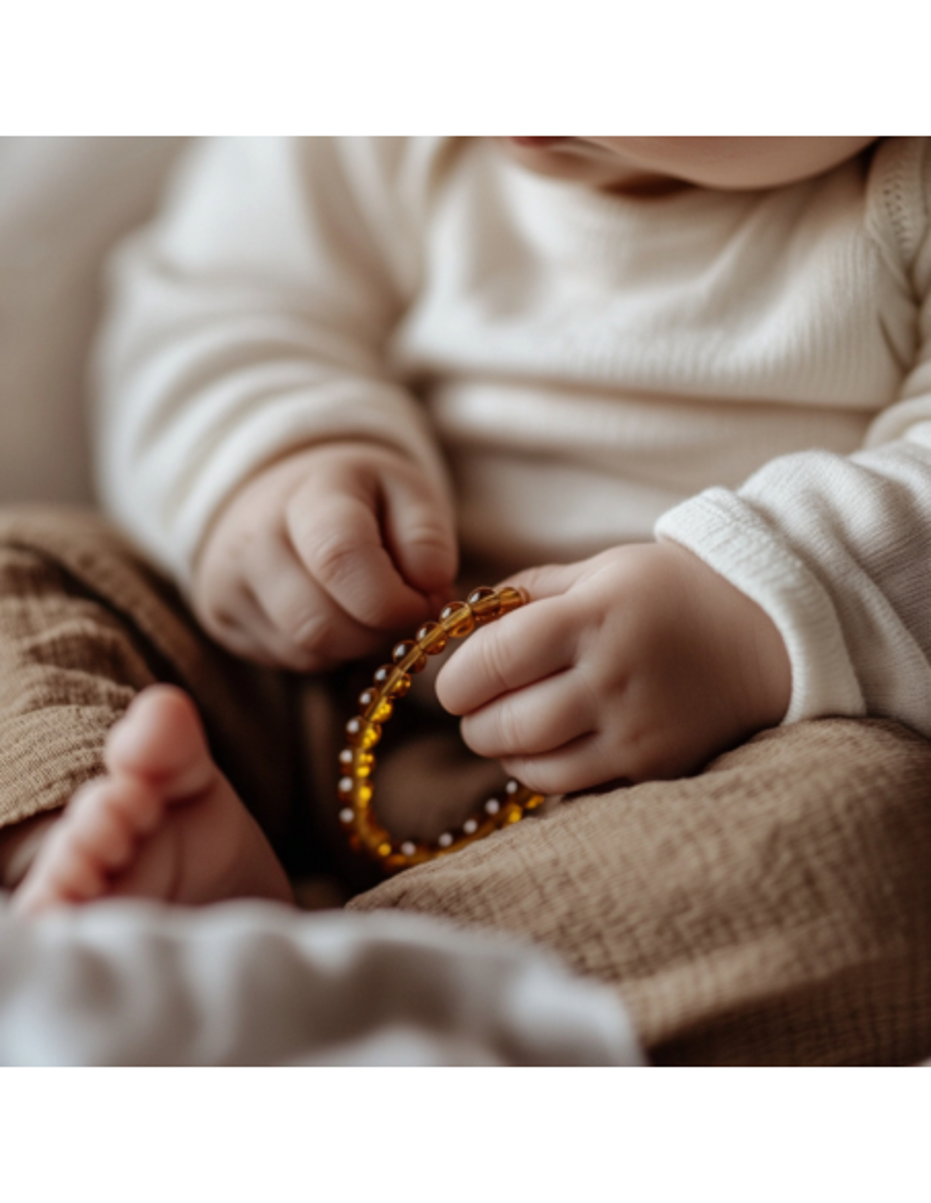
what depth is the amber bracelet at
28.2 centimetres
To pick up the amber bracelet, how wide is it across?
4.6 centimetres
